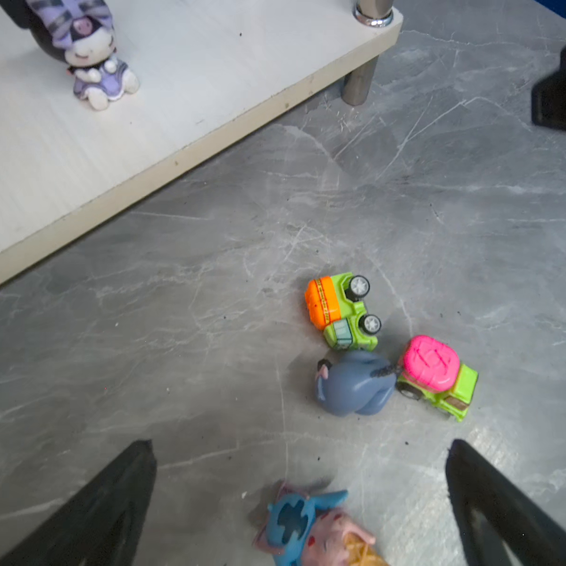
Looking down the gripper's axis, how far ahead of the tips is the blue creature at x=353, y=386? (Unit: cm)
around 6.3 cm
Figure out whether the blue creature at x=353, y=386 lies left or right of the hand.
right
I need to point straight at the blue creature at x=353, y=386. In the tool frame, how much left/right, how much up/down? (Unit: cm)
right 3.0 cm, down 3.5 cm
